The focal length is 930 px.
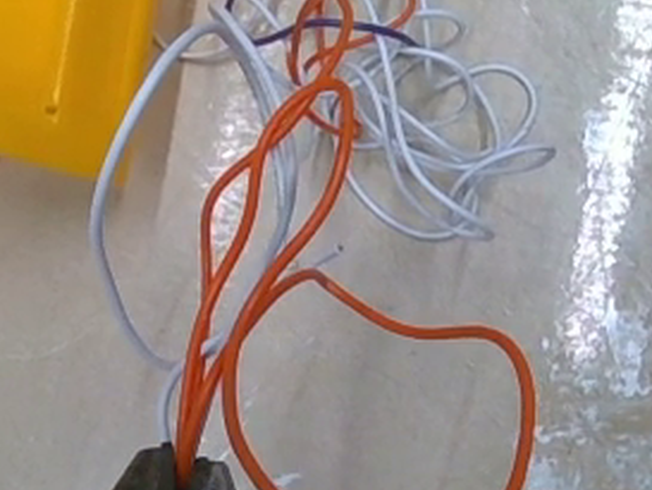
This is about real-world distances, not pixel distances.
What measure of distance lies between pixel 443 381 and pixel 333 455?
0.125ft

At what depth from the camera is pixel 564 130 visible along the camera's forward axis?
0.275 metres

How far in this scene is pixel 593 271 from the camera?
27.1cm

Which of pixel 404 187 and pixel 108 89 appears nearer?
pixel 108 89

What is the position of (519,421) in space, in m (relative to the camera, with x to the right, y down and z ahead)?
(0.054, 0.050, 0.267)

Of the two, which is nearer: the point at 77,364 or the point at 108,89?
the point at 108,89

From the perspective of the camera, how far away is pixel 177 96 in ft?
0.921

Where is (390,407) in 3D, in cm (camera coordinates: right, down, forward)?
(1.8, 4.7, 26.8)

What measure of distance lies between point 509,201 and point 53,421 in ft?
0.488

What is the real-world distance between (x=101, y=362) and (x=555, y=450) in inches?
5.27

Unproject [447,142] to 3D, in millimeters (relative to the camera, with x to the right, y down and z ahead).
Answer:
(34, -29, 275)

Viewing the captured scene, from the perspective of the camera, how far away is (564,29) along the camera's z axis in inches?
10.97

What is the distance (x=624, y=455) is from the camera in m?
0.265

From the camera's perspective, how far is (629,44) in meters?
0.277

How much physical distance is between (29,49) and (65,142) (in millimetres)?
60

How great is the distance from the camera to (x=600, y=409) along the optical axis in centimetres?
26.6

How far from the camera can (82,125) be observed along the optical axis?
0.241 meters

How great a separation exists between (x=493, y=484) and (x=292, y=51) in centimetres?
13.8

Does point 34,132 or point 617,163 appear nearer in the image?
point 34,132

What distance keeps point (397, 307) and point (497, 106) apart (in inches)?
2.53

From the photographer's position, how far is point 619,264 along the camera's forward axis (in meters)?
0.271
